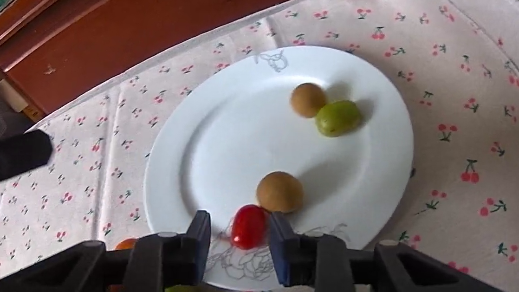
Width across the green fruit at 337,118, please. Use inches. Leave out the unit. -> 1.2
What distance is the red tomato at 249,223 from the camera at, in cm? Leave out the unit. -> 20.5
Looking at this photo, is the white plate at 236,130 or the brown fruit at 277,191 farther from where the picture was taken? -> white plate
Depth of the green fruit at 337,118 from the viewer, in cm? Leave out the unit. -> 22.2
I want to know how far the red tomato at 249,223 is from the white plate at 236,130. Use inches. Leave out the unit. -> 3.7
